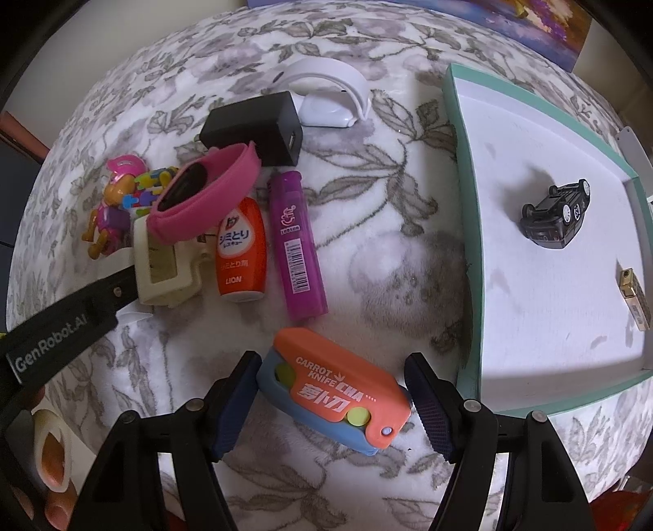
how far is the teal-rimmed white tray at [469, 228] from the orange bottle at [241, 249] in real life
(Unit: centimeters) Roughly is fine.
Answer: The estimated distance from the teal-rimmed white tray at [469, 228] to the orange bottle at [241, 249] is 12 centimeters.
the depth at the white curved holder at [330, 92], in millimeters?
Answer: The white curved holder at [330, 92] has a depth from the camera of 133 millimeters.
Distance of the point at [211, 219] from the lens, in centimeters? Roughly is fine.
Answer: The range from the camera to the point at [211, 219] is 10 centimeters.
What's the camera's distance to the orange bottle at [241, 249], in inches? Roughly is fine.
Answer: The camera is separated from the orange bottle at [241, 249] by 4 inches.
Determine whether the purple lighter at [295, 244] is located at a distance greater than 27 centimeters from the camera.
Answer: No
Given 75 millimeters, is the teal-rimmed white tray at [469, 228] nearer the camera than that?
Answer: No
